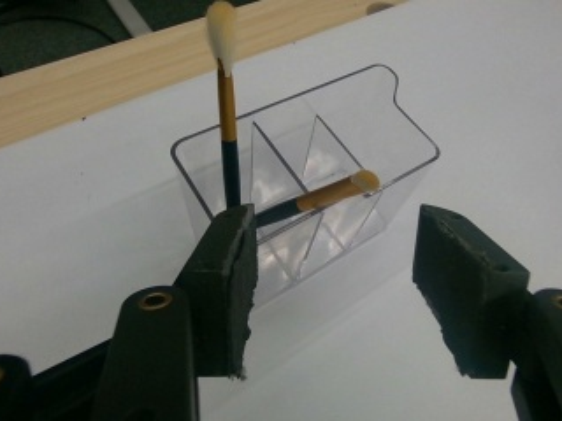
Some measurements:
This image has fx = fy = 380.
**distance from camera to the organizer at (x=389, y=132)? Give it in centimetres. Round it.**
23 cm or so.

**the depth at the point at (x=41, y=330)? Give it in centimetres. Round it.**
Looks like 23 cm.

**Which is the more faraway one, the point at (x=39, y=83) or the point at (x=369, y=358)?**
The point at (x=39, y=83) is farther.

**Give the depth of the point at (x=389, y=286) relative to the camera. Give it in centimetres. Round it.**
25 cm, roughly.

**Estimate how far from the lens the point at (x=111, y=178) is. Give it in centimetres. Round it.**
Estimated at 28 cm.

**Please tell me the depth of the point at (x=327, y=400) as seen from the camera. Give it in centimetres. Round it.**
Close to 22 cm.

